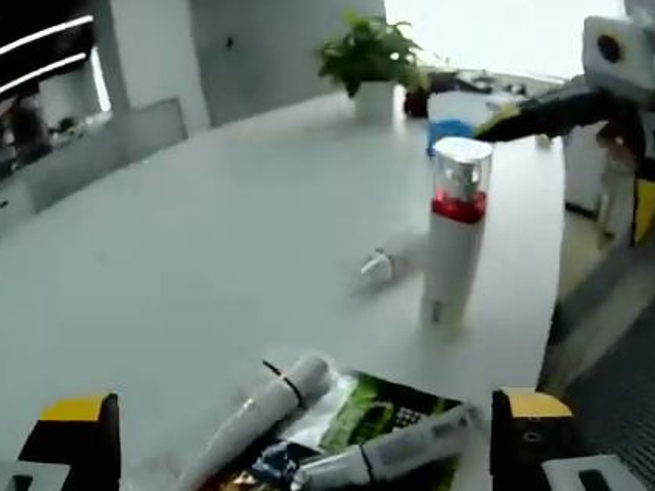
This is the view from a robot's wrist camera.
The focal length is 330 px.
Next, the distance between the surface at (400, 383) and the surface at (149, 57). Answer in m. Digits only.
2.803

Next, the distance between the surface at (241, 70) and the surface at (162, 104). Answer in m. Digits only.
1.325

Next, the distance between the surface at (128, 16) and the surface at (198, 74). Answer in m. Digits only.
0.861

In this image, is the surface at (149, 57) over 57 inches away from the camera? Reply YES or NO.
YES

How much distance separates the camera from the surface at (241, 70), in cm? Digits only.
272.1

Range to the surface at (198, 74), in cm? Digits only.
242.6

